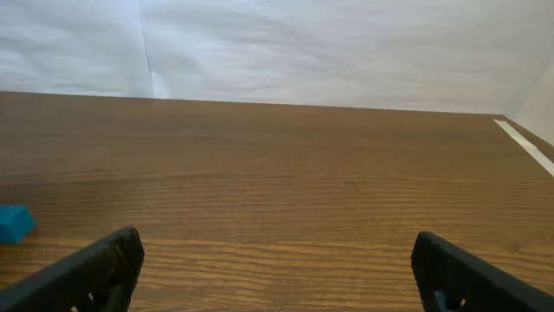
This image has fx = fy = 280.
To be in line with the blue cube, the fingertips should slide 26 cm left.
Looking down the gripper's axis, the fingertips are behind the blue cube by 14 cm.
